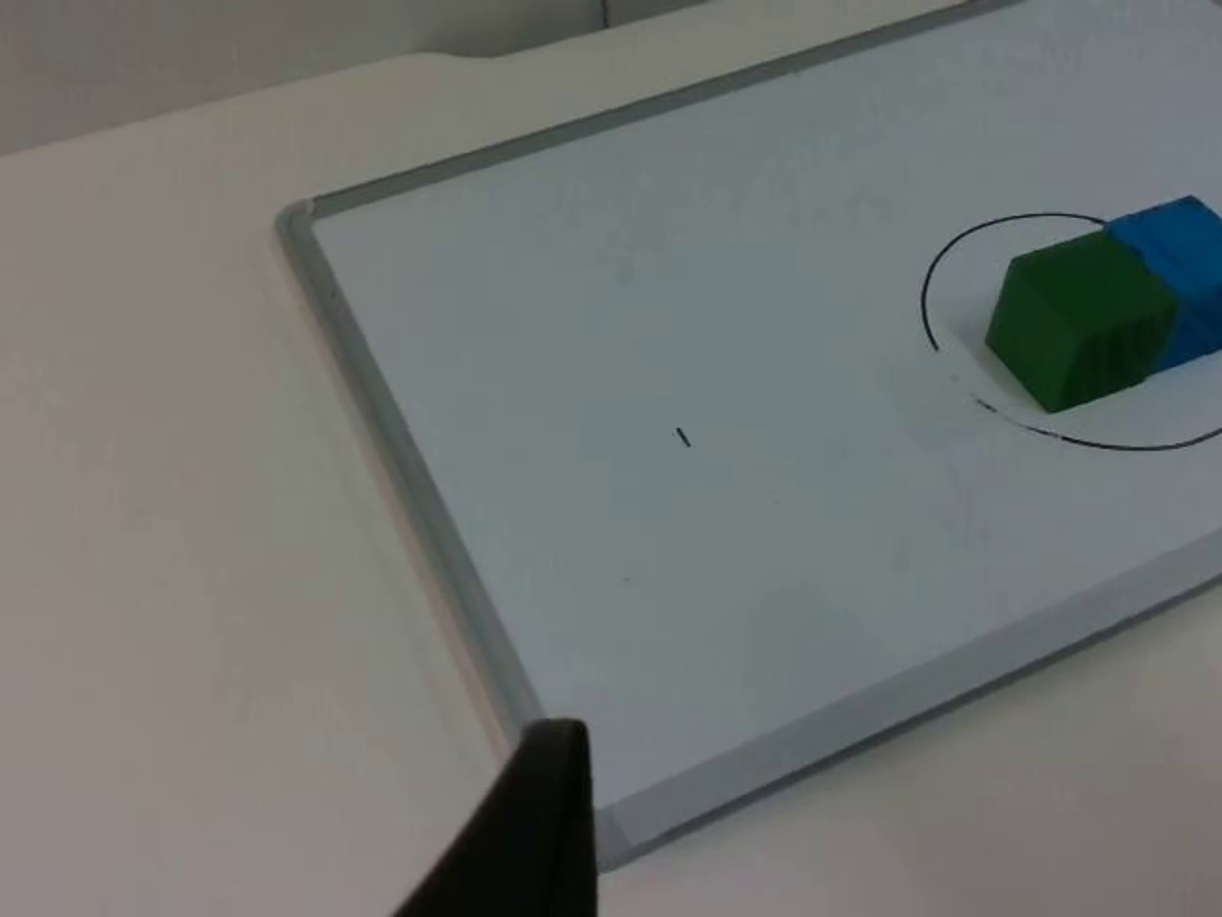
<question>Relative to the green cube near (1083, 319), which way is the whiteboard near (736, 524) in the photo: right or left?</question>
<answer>Left</answer>
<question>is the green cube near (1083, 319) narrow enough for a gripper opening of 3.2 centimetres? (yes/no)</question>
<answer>No</answer>
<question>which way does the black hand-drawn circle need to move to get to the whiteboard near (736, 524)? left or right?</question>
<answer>Left</answer>
